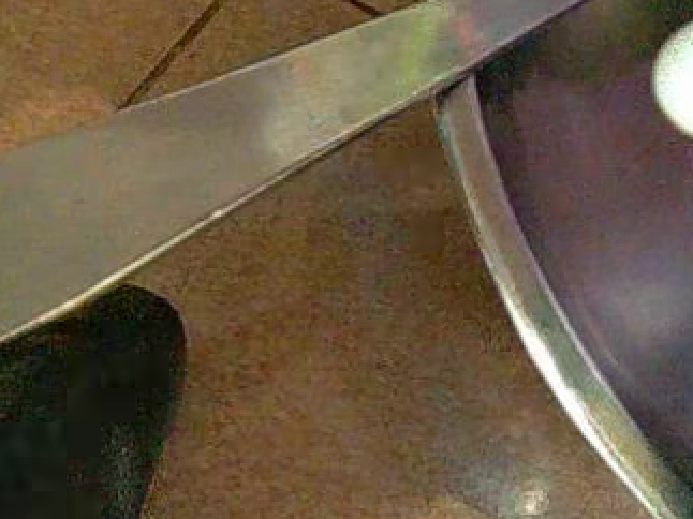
The spot at pixel (5,470) is at a depth of seven centimetres.
The depth gap between the spot at pixel (3,185) and the farther spot at pixel (400,245) is five centimetres.
Judging by eye, the spot at pixel (520,13) is ten centimetres from the camera.
The z-distance from the camera to the spot at pixel (41,346) is eight centimetres.
The picture puts the spot at pixel (365,236) at a depth of twelve centimetres.
The spot at pixel (189,174) has a depth from the camera of eight centimetres.
